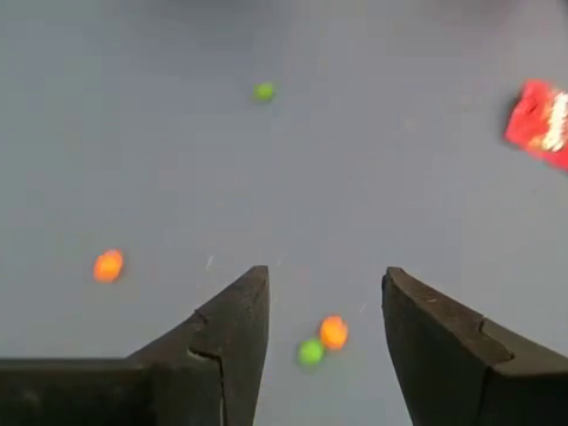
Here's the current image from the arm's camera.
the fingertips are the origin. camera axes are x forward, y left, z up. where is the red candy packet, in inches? 8.8, -8.5, 3.9
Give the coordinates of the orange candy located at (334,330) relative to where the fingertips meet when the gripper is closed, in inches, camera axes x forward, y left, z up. 4.5, -0.5, -1.9
